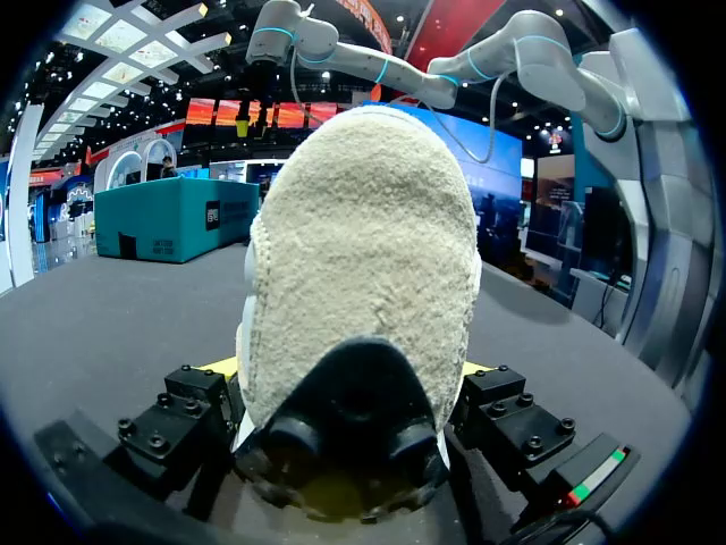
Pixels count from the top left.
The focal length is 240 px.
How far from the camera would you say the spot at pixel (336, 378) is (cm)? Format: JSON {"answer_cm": 5.2}
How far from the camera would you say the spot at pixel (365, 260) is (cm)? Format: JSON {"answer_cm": 5.7}
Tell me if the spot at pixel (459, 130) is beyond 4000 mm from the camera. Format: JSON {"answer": false}
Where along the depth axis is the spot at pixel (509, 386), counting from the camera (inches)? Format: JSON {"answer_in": 2.6}
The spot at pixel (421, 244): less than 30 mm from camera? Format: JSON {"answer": false}
